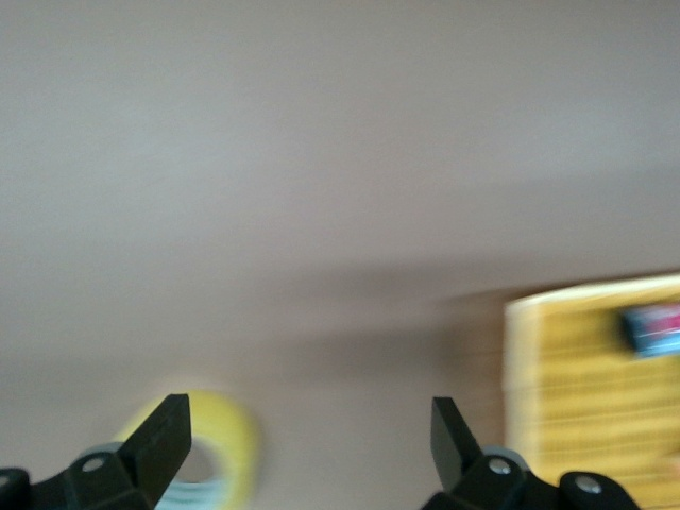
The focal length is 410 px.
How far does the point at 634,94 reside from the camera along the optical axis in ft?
1.21

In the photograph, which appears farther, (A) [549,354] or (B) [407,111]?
(A) [549,354]

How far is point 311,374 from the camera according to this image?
375mm

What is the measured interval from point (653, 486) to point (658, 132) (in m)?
0.35

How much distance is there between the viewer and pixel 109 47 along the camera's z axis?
0.33 metres

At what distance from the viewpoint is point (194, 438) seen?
350 millimetres

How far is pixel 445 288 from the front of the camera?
373mm

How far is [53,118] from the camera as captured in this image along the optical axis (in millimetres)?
337

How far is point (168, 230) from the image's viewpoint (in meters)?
0.35

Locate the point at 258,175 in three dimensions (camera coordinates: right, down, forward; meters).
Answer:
(-0.072, -0.070, 0.353)

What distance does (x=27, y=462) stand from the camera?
36.5 cm

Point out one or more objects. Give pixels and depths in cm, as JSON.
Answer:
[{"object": "tape", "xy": [218, 446], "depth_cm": 35.6}]

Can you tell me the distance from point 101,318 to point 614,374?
0.48 metres

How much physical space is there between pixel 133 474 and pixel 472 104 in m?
0.36

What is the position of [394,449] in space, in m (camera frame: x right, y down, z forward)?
(0.049, 0.183, 0.387)

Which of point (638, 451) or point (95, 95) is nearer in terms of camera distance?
point (95, 95)

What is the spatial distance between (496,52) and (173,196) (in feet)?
1.00

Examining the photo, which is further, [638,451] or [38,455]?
[638,451]
